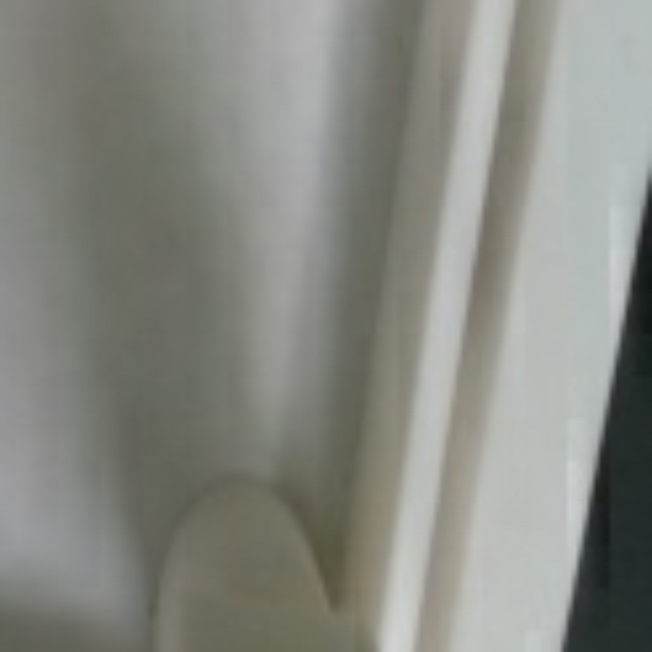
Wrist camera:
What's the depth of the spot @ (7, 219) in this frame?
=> 14.8 cm
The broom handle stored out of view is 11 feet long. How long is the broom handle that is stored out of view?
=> The broom handle is 11 feet long.
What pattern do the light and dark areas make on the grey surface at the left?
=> They make soft, blurry bands of light and shadow that run roughly up and down.
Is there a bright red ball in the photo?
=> No, there is no red ball in view.
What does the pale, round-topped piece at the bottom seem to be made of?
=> Possibly plastic
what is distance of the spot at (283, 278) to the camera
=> 16.1 cm
